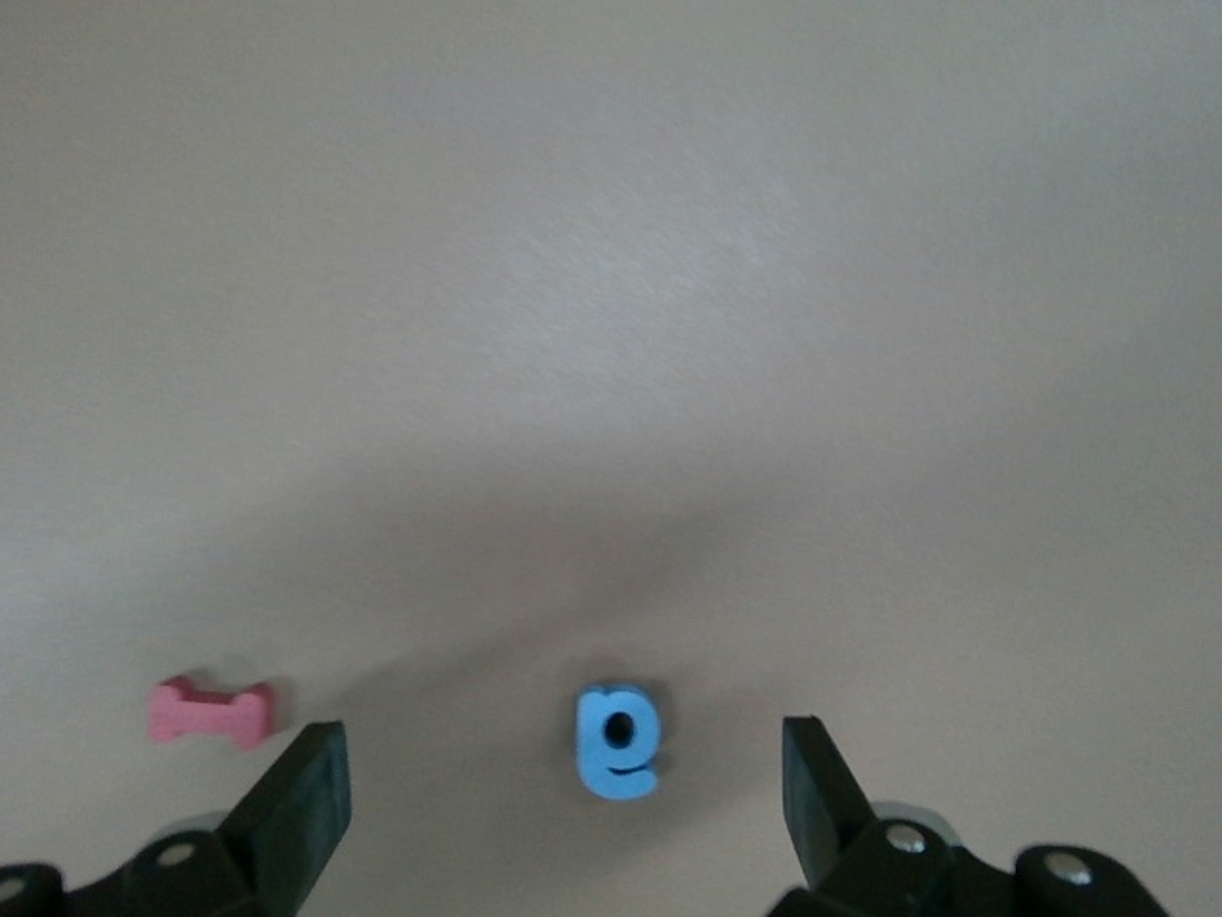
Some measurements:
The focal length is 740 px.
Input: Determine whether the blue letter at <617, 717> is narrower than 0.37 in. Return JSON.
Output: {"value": false}
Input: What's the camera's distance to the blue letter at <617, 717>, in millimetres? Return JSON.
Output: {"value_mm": 218}
